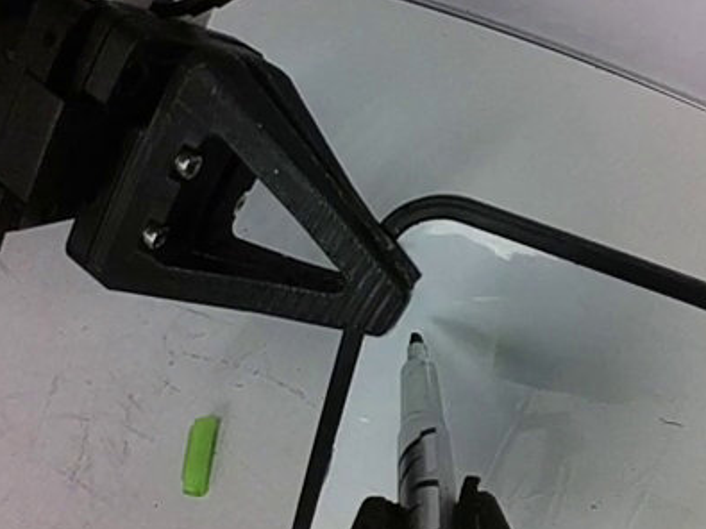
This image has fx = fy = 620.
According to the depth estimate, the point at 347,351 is 169 mm from the camera.
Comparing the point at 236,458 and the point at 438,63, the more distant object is the point at 438,63.
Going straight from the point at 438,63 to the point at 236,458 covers 380 mm.
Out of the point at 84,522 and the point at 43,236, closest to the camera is the point at 84,522.
